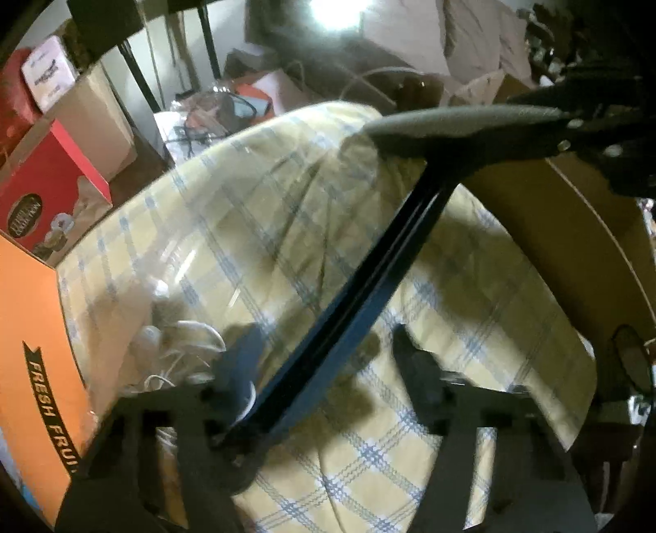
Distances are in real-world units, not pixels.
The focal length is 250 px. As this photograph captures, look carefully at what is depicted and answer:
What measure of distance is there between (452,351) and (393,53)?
1.717ft

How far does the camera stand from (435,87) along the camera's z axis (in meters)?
0.30

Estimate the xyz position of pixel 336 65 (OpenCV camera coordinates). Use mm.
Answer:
(21, -403, 394)

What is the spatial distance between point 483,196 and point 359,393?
199mm

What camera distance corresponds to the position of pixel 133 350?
12.4 cm

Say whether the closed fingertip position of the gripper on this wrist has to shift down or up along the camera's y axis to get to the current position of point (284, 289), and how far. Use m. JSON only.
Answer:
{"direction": "up", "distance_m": 0.021}

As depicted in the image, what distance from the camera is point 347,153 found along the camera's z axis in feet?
0.63

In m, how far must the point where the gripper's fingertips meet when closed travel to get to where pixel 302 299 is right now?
0.02

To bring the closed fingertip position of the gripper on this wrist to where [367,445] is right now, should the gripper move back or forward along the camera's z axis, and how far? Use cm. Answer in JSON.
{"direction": "back", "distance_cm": 2.0}

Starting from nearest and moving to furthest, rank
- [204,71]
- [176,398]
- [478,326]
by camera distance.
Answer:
[176,398] < [478,326] < [204,71]

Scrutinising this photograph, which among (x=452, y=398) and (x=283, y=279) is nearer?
(x=452, y=398)

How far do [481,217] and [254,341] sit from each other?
18.2 centimetres

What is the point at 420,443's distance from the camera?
0.361 feet

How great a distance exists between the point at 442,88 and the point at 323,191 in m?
0.33

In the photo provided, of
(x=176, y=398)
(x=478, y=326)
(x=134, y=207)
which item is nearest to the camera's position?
(x=176, y=398)

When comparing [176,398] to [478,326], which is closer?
[176,398]

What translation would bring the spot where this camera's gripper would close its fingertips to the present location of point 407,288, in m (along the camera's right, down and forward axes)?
(0.050, -0.020, 0.017)

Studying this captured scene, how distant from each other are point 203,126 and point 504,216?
549mm

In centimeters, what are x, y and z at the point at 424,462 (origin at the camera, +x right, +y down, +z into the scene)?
(5.7, 11.4, 10.4)

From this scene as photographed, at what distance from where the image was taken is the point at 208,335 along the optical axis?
0.13m

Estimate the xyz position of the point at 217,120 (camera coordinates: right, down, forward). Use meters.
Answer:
(-0.230, -0.306, 0.437)

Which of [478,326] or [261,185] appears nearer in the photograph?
[478,326]

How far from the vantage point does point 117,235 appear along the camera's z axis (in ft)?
0.51

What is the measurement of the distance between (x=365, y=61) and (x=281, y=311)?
448 mm

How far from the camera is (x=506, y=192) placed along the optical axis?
175 millimetres

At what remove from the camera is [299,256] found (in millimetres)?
154

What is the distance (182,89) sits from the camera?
643 mm
